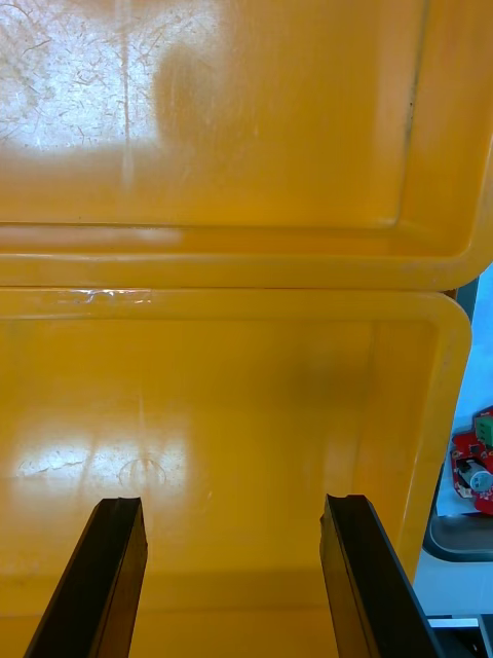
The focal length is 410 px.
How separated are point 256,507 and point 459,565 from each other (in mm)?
182

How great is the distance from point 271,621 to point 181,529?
0.114 meters

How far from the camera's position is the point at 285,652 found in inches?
11.98

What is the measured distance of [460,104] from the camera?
0.178m

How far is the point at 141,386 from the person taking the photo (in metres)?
0.258

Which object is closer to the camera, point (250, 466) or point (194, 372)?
point (194, 372)

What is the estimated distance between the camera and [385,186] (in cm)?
22.7

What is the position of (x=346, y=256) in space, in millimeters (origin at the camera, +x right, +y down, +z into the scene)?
(47, -27, 174)

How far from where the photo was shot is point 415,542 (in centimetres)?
22.7

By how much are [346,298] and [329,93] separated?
0.375 feet

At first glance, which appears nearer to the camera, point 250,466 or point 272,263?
point 272,263

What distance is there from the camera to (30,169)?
0.215 m

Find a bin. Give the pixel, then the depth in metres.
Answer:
(205, 411), 0.266 metres

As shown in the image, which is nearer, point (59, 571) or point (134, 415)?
point (134, 415)

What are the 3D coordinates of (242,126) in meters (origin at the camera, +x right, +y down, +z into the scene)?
(0.003, -0.102, 0.214)

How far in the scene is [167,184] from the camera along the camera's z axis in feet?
0.725

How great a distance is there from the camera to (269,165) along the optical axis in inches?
8.68

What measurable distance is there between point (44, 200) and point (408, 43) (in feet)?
0.686
